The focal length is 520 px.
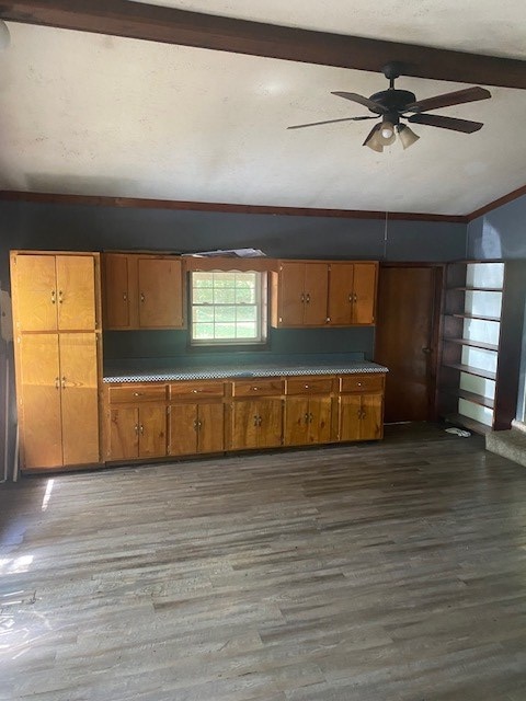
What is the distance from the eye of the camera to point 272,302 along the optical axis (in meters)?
5.58

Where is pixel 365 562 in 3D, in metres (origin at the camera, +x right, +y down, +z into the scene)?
(0.66, 1.37, 3.36)

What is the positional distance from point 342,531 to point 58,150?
11.9 ft

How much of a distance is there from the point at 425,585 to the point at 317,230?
388cm

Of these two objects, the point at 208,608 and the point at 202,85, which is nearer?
the point at 208,608

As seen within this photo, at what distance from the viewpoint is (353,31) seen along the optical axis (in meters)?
2.87

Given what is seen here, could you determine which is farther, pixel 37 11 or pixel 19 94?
pixel 19 94

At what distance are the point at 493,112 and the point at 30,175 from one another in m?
3.85

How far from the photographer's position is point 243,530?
3.75 metres

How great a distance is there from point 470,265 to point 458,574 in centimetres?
414

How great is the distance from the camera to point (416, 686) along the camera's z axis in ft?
7.68

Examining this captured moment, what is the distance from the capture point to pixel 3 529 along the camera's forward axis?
3.74m

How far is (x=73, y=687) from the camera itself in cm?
232

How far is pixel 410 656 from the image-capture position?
252cm

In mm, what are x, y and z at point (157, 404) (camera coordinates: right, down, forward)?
(-1001, 514, 4926)

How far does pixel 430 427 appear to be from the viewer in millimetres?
6273

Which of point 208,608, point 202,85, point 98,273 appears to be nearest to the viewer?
point 208,608

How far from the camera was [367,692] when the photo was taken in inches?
90.7

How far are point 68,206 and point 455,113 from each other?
139 inches

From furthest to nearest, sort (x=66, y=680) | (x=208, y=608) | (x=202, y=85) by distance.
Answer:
(x=202, y=85), (x=208, y=608), (x=66, y=680)

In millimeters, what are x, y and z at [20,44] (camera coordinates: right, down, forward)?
(-1372, -1731, 2941)

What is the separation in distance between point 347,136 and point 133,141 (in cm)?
172

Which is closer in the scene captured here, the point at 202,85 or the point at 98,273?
the point at 202,85
